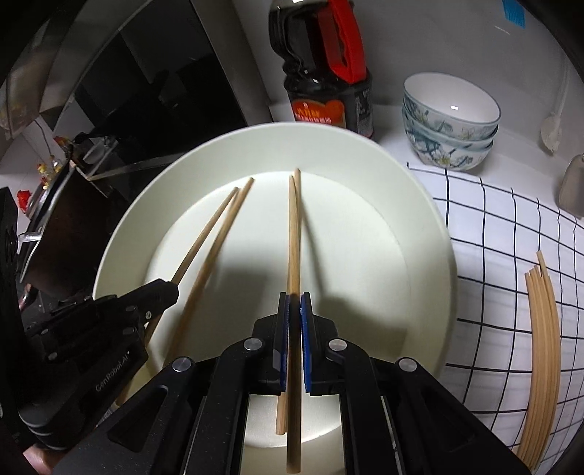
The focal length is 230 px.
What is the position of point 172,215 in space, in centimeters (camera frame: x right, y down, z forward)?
(-14.1, -3.9, 23.5)

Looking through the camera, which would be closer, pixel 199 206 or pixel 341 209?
pixel 341 209

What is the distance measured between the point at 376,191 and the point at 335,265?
0.07 meters

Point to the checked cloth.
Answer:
(492, 227)

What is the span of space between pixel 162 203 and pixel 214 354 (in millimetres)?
171

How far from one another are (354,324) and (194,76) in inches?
13.25

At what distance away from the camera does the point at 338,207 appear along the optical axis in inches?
7.71

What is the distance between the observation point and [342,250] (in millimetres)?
177

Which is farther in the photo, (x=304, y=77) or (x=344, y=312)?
(x=304, y=77)

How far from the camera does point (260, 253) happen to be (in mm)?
193

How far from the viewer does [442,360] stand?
2.97 inches

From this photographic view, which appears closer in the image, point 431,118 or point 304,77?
point 431,118

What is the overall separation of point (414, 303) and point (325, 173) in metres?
0.14

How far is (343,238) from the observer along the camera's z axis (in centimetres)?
18.1

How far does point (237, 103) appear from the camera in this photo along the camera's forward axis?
0.25m

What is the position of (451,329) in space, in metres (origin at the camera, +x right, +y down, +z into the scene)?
(0.074, 0.037, 0.081)

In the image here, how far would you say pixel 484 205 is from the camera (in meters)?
0.17

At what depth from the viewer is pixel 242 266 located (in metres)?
0.19

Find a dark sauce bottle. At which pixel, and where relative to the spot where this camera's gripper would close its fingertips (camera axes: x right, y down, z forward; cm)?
(328, 73), offset (3.4, -21.0, 4.2)
